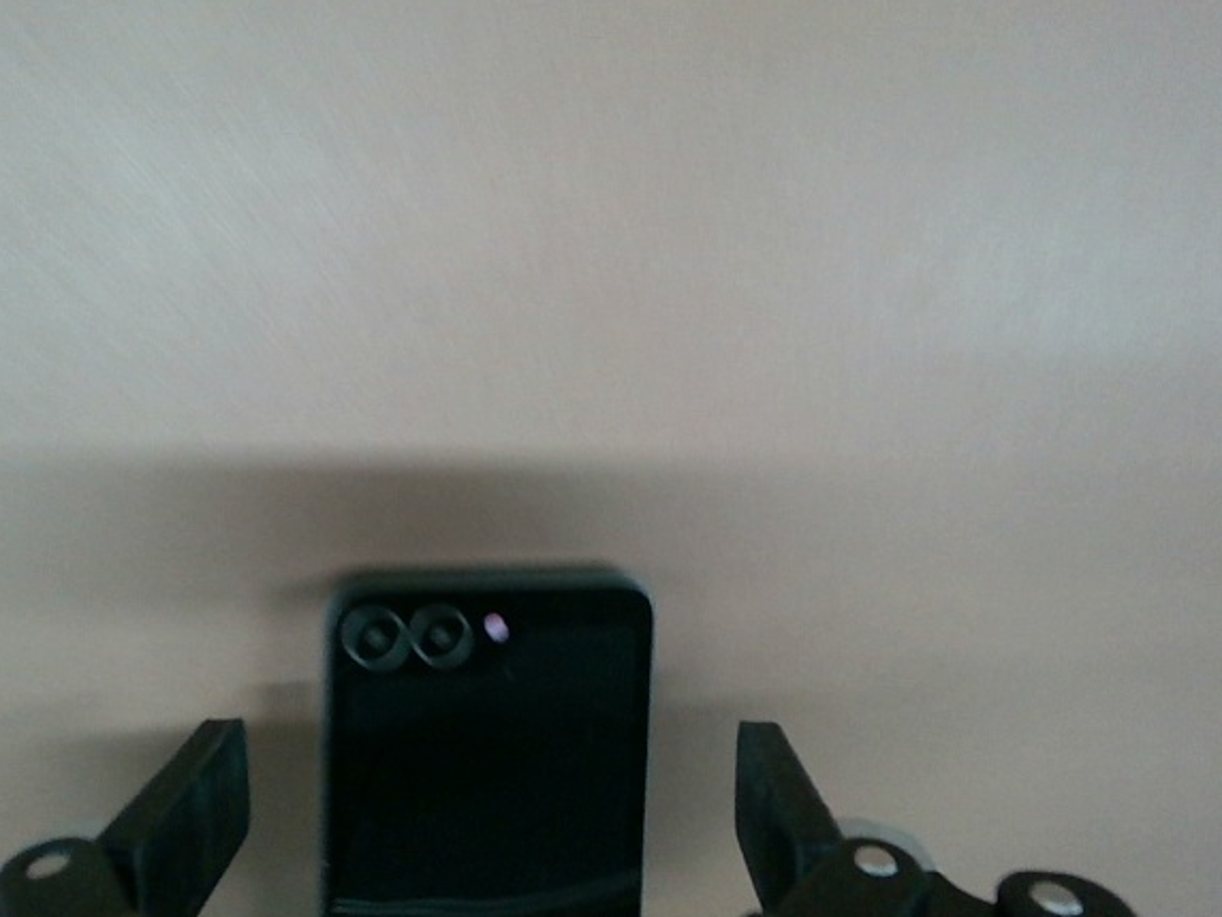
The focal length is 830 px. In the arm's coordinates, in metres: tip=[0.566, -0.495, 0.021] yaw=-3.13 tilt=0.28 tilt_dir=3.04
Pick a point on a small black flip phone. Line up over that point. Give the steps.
Small black flip phone: at (488, 762)
Going straight down, the gripper lands at: (484, 721)
Offset right in the image: about 0.001 m
Offset up in the image: about -0.009 m
Image right, in the arm's axes = (cos(yaw), sin(yaw)) = (cos(-3.13), sin(-3.13)) = (-1.000, -0.012)
Image up, in the arm's axes = (-sin(yaw), cos(yaw)) = (0.012, -1.000)
Move = offset right * image right + offset up * image up = 0.001 * (-1.000, -0.012) + (-0.009) * (0.012, -1.000) = (-0.001, 0.009) m
Target = tip + move = (0.566, -0.495) + (-0.001, 0.009) = (0.565, -0.486) m
Distance to move = sqrt((-0.001)^2 + 0.009^2) = 0.009 m
Already lined up (within 0.02 m)? 0.009 < 0.02, so yes
